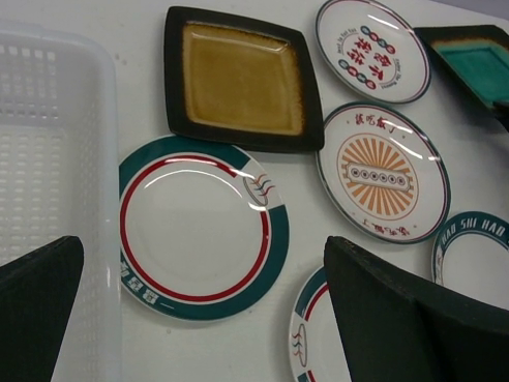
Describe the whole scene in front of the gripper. Several round plates with decorated rims or printed designs are spread over a pale surface, along with a square brown dish with a dark rim and a green dish in the top right corner. A white plastic basket stands on the left. Two dark gripper fingers reach in from the bottom of the view.
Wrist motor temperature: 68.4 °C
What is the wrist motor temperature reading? The wrist motor temperature reads 68.4 °C.
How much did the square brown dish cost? I can't tell its price from a photo.
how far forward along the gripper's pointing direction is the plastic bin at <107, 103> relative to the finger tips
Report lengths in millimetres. ~187 millimetres.
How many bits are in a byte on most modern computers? Eight bits
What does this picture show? It shows a gripper above a pale surface with assorted plates and dishes and a white plastic basket.
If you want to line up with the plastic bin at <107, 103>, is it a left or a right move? Left.
